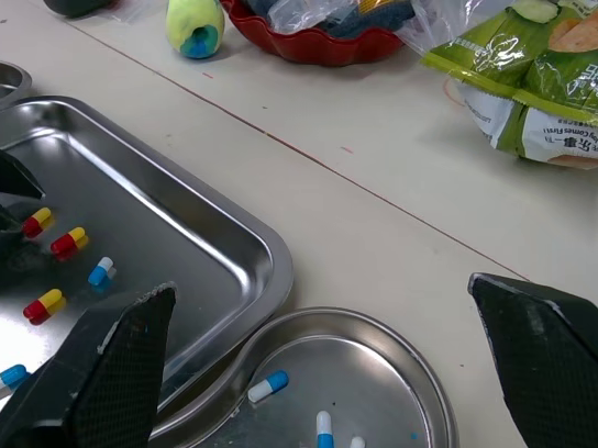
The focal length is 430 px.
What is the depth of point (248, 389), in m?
0.214
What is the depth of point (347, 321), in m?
0.225
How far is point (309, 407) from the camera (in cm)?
21.2
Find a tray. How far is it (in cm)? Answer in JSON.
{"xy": [353, 368], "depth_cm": 22.0}
